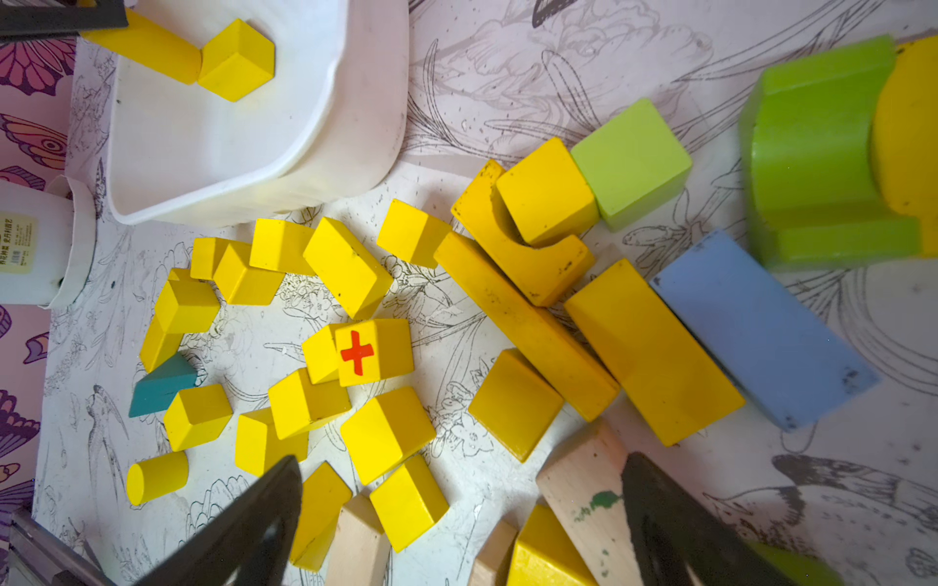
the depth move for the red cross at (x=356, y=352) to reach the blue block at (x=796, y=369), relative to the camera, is closer
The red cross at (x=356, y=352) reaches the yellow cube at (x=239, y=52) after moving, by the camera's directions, 10.9 centimeters left, 19.2 centimeters up and 7.2 centimeters forward.
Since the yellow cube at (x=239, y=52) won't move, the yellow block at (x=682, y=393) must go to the left in the image to meet it.
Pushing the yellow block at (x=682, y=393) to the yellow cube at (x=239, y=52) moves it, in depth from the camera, farther
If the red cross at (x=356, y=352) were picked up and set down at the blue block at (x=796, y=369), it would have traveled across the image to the right.
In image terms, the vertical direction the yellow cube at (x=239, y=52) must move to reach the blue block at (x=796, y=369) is down.
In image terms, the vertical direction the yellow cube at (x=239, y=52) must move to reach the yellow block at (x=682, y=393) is down.
